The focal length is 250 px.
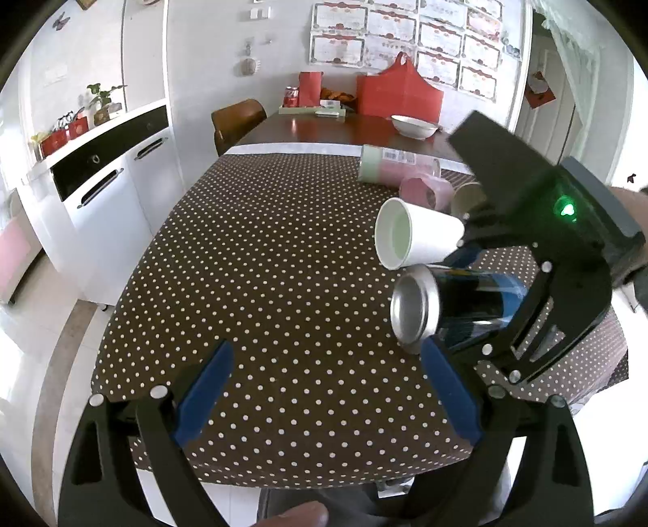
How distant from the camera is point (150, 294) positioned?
0.214m

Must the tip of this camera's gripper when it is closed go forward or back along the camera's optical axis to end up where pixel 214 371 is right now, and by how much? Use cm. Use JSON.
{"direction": "back", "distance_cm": 4.2}

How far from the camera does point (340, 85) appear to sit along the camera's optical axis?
1.032 meters

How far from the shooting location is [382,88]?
0.889 meters

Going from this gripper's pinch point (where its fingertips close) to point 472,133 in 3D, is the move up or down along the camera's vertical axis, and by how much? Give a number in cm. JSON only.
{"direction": "up", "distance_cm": 10.2}

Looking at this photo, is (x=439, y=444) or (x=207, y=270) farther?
(x=207, y=270)

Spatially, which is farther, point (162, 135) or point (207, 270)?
point (162, 135)

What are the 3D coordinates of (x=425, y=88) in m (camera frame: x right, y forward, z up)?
(0.460, 0.861, 0.851)

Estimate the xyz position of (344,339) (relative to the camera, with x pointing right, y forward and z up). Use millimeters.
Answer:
(15, 200, -56)

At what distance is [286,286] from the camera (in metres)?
0.238

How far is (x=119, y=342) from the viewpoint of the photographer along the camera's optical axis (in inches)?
6.65

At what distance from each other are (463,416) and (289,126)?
86.1cm

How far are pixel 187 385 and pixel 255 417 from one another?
3.94 inches

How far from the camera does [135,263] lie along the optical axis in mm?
1009

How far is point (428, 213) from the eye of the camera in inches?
9.12

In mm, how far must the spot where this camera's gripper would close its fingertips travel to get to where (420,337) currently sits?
67

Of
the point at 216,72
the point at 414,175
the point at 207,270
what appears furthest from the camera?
the point at 216,72

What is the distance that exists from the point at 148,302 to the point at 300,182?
0.971ft

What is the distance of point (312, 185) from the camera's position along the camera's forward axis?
1.280 feet

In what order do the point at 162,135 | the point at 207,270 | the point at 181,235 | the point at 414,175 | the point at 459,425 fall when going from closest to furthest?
the point at 459,425
the point at 207,270
the point at 181,235
the point at 414,175
the point at 162,135

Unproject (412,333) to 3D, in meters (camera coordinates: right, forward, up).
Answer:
(0.059, 0.158, -0.042)

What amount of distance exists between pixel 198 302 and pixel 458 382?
0.724 feet

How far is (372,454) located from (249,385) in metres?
0.102

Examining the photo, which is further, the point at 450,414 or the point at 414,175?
the point at 414,175

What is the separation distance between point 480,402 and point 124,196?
4.336ft

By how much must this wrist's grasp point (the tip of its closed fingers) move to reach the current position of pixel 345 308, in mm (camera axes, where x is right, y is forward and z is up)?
(18, 93, 1)

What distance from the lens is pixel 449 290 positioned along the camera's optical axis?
0.492 feet
